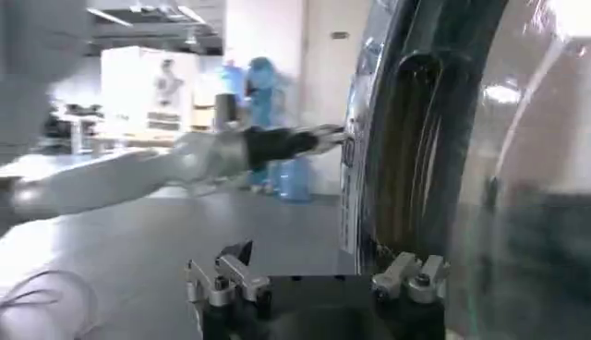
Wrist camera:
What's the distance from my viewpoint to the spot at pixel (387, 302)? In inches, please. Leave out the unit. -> 5.2
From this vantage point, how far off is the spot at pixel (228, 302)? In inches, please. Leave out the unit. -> 5.0
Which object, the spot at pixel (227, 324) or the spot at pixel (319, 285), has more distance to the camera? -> spot at pixel (319, 285)
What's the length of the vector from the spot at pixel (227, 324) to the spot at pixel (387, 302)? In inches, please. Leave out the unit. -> 2.7
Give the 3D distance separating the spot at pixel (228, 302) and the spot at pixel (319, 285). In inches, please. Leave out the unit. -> 1.7
